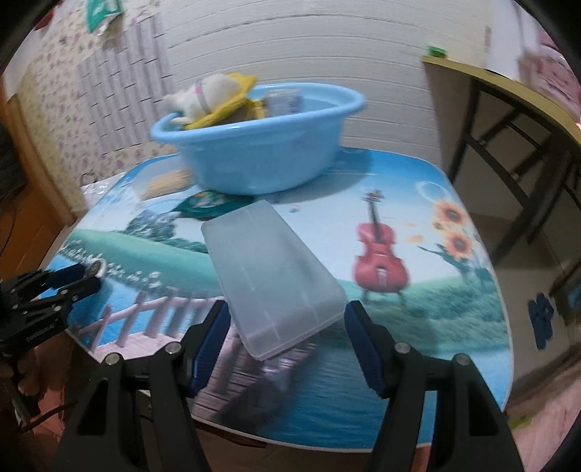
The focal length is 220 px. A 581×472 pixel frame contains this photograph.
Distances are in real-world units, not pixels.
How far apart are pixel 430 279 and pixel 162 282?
0.22 meters

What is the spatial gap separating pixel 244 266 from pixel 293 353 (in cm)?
6.2

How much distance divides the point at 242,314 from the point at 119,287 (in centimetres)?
15.4

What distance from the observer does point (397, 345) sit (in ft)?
0.24

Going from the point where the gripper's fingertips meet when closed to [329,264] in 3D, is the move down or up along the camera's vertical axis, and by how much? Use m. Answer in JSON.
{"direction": "up", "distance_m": 0.021}

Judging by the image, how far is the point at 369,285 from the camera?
15.6cm

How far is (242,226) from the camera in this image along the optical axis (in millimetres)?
158

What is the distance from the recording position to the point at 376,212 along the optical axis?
0.21 meters

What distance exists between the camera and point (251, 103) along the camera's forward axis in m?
0.24

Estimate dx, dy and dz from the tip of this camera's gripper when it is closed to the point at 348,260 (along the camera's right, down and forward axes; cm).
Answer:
(4.7, -2.4, 4.3)

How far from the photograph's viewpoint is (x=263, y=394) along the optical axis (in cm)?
11.0

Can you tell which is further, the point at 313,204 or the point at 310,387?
the point at 313,204

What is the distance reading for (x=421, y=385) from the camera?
0.05 m

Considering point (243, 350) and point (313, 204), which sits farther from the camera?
point (313, 204)

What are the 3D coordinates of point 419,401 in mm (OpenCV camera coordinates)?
(39, 46, 45)

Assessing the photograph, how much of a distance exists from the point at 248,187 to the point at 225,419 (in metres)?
0.20

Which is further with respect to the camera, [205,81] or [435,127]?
[435,127]

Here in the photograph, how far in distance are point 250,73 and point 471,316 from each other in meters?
0.83

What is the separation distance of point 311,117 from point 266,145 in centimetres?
4.6

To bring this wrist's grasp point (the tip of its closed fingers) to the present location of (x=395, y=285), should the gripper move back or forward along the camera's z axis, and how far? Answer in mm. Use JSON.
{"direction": "forward", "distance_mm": 24}

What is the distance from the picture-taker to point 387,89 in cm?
56.0

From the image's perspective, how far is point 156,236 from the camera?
0.692 feet

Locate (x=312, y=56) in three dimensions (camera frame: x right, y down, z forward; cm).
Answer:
(7.6, -60.4, 51.9)

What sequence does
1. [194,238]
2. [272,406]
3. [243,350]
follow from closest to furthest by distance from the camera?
[272,406], [243,350], [194,238]

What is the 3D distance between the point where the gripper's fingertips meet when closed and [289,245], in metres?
0.04

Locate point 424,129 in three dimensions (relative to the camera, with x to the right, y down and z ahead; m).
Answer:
(0.504, -0.430, 0.629)

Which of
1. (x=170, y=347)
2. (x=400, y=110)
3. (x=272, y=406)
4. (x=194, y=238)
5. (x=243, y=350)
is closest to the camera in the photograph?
(x=170, y=347)
